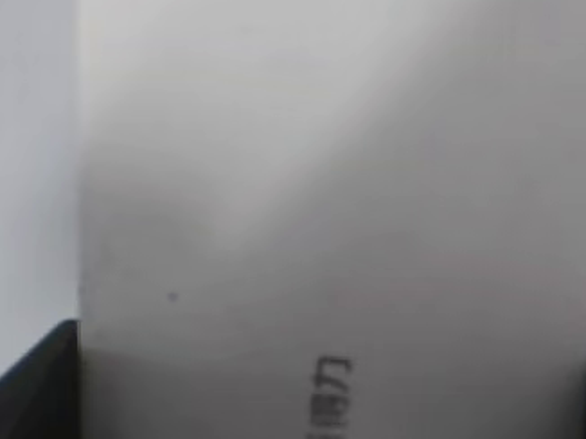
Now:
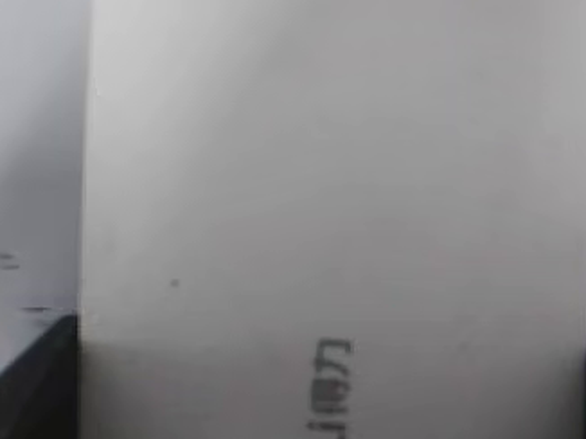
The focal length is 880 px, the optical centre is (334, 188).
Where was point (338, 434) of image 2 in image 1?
moved
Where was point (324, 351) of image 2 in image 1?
moved
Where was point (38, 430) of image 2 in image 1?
on the gripper
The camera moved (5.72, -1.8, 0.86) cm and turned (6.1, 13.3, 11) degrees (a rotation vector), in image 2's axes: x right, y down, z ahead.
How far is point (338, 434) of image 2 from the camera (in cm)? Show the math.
Same point in image 1: it moved, so can't triangulate
Depth ≈ 10.3 cm
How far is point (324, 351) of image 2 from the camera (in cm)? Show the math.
Same point in image 1: it moved, so can't triangulate
Depth ≈ 10.3 cm
